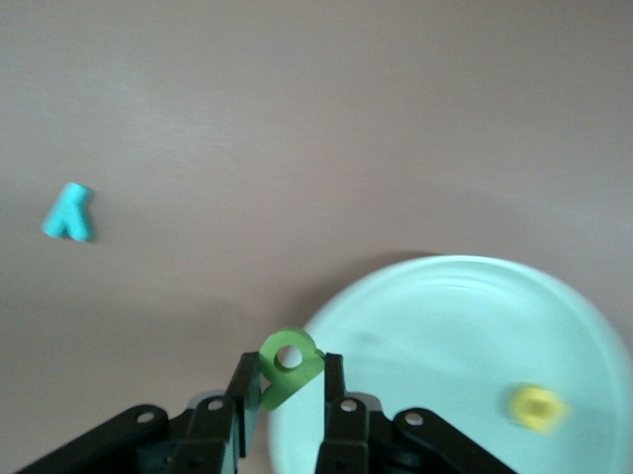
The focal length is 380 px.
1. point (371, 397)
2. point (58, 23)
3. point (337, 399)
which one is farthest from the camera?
point (58, 23)

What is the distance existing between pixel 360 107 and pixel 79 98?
166 mm

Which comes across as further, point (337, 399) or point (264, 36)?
point (264, 36)

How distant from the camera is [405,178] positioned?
0.228 metres

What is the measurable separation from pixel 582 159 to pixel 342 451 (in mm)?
228

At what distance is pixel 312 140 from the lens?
0.744ft

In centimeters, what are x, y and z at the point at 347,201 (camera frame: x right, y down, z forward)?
(1.7, -2.2, 22.8)

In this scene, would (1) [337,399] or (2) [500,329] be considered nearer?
(1) [337,399]

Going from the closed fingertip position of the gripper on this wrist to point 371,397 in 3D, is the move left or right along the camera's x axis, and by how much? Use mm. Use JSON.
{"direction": "right", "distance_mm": 31}

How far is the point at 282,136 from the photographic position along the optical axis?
22.6cm

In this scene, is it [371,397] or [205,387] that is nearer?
[371,397]

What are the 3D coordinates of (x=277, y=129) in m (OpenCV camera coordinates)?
(-0.025, -0.064, 0.226)

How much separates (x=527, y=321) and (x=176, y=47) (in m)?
0.261

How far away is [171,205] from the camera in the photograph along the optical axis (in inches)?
8.98

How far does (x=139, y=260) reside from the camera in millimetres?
230

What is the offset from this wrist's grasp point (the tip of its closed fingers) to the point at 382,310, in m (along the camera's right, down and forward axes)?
(0.047, -0.018, 0.058)

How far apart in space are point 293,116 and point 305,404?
168mm

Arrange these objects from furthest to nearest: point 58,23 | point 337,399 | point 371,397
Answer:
1. point 58,23
2. point 371,397
3. point 337,399

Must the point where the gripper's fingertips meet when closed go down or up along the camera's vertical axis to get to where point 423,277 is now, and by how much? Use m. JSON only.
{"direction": "up", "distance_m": 0.037}

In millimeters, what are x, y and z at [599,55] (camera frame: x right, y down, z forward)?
(167, -109, 225)

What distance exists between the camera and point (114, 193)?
228mm

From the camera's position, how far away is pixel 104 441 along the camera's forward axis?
0.327ft

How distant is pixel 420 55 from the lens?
225 millimetres

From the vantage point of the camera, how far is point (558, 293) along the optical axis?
0.207 m

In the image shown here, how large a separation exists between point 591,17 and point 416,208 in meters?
0.153

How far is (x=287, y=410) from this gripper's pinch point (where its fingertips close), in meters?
0.061

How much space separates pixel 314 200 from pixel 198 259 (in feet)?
0.255
